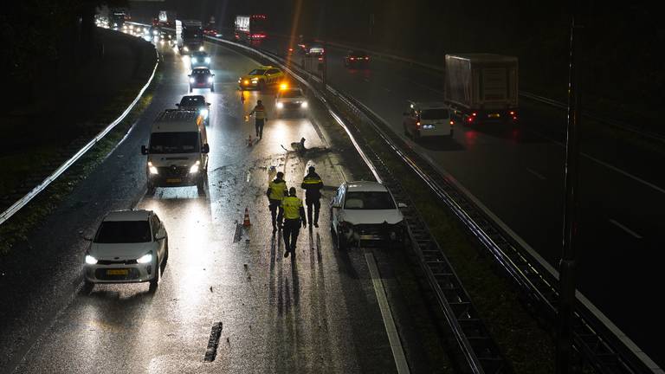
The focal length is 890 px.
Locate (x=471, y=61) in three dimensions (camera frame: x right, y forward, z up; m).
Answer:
(6.85, 43.97, 6.21)

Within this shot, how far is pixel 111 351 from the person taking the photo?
15562mm

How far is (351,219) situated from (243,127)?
2471 centimetres

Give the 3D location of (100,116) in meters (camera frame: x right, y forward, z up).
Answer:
(-12.54, 48.09, 3.81)

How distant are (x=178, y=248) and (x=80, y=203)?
7180mm

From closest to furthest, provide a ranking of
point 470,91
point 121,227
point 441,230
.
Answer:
point 121,227, point 441,230, point 470,91

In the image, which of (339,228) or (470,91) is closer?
(339,228)

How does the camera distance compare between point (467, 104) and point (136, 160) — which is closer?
point (136, 160)

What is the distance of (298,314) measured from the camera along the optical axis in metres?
17.5

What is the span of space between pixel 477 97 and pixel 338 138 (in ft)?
24.6

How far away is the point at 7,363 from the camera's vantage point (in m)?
15.2

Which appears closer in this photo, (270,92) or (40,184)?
(40,184)

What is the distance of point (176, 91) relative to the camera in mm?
63406

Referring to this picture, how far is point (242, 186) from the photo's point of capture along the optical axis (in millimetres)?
30828

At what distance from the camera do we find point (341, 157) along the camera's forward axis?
36.6 meters

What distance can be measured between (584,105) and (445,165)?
70.7 ft

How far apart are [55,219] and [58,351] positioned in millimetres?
11130

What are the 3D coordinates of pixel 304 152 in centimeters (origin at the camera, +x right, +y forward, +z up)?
(-119, 3766, 144)

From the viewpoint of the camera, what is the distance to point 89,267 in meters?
19.0

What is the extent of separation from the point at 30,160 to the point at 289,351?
25.0 metres

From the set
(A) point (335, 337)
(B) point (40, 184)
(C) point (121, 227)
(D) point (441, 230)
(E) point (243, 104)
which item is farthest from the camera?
(E) point (243, 104)

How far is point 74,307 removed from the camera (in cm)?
1806

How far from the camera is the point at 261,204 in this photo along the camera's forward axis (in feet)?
91.6
